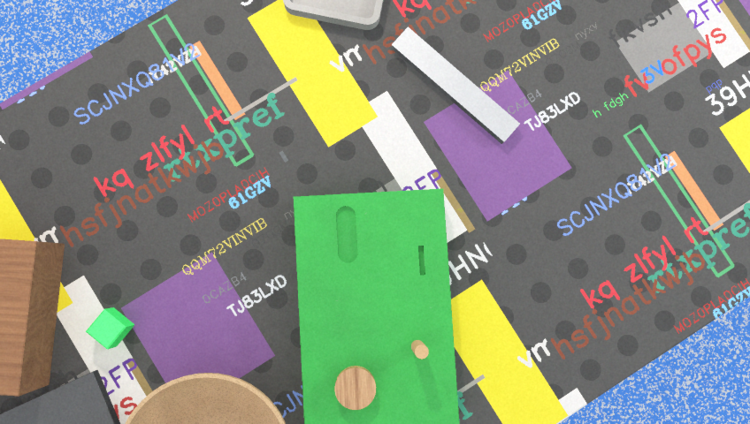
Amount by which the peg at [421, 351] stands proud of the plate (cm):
3.6 centimetres
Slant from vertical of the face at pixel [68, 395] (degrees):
90 deg
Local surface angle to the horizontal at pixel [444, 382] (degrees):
0 deg
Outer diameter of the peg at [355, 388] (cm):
3.5 centimetres
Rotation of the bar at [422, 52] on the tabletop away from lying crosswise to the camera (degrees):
41 deg
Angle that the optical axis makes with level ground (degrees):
85 deg
